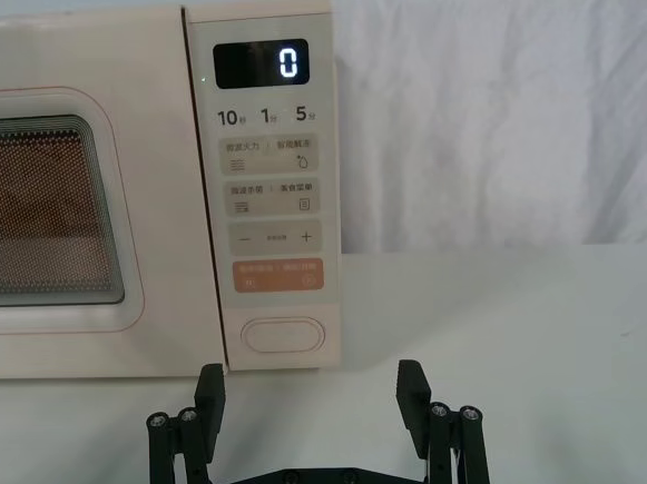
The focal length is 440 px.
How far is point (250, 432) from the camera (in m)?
0.277
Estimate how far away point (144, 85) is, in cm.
24.8
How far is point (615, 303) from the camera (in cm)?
39.5
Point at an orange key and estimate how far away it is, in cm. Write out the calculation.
Pixel: (277, 276)
Edge pixels: (234, 277), (323, 273)
Size in pixels = √((323 - 234)² + (277 - 273)²) = 89 px
Real size ≈ 5.8 cm
Distance = focal length × real size / size in pixels = 440 × 5.8 / 89 = 28.7 cm
